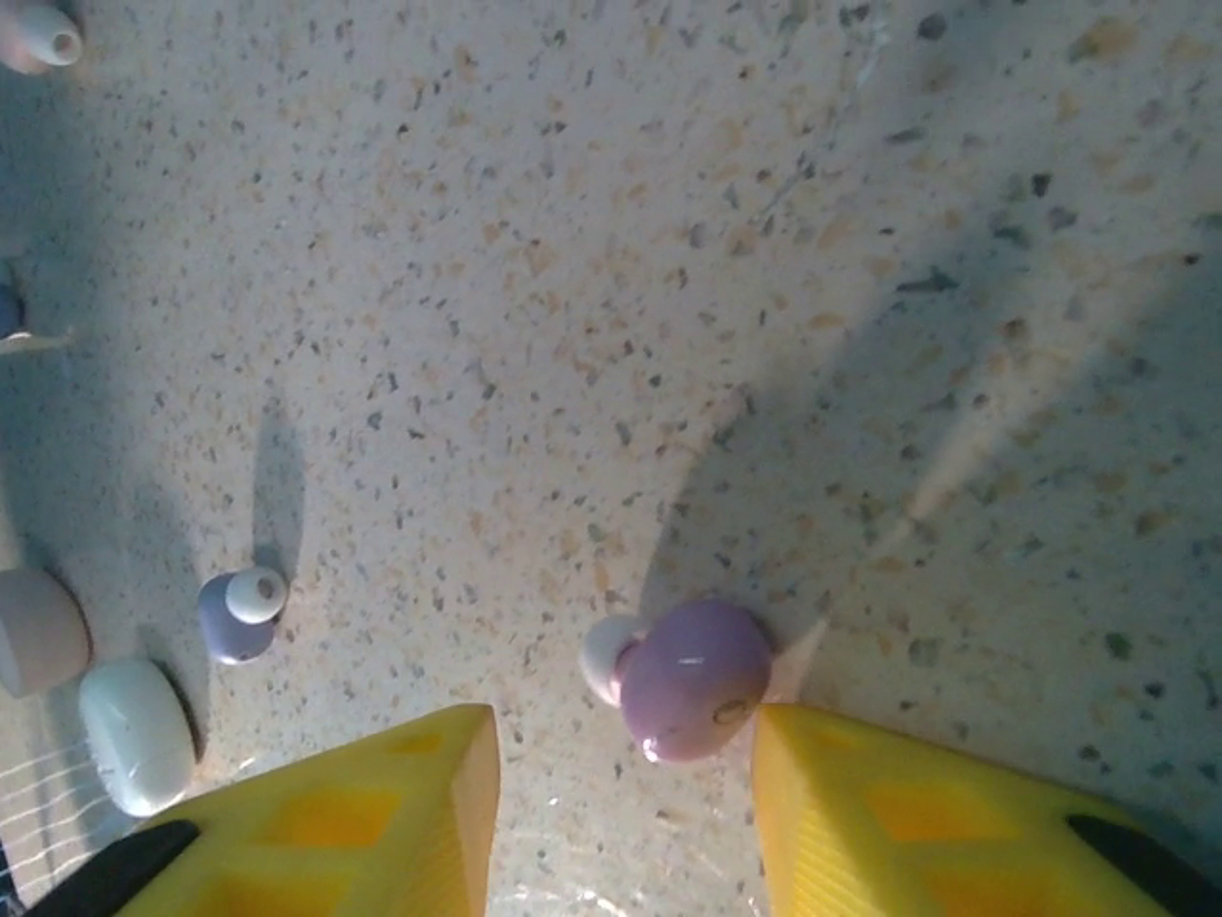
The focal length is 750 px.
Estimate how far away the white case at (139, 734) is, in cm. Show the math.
Actual span ≈ 3.2 cm
Edge pixels: (90, 752), (186, 718)
Apparent span = √((186 - 90)² + (752 - 718)²) = 102 px
Distance = focal length × actual span / apparent span = 750 × 3.2 / 102 = 23.5 cm
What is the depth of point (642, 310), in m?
0.094
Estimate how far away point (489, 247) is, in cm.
10.8
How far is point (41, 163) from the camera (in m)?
0.215
